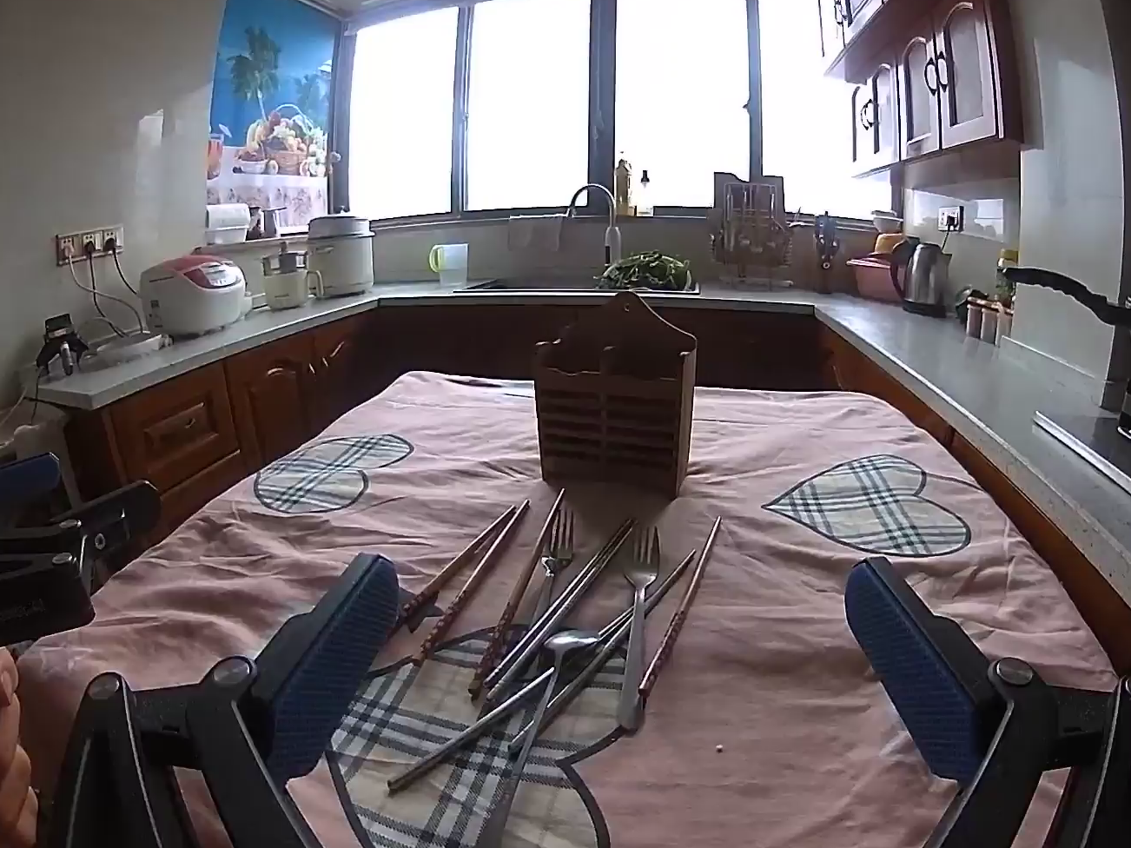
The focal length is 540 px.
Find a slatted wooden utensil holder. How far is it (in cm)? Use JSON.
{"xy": [615, 384], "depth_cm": 49.1}
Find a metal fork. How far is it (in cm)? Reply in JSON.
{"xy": [557, 557], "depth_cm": 40.6}
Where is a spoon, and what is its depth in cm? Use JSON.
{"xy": [562, 643], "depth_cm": 30.6}
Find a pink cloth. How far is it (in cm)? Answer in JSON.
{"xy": [793, 827], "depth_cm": 17.9}
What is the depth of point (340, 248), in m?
1.684
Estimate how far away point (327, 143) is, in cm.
214.0
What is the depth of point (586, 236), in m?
2.036
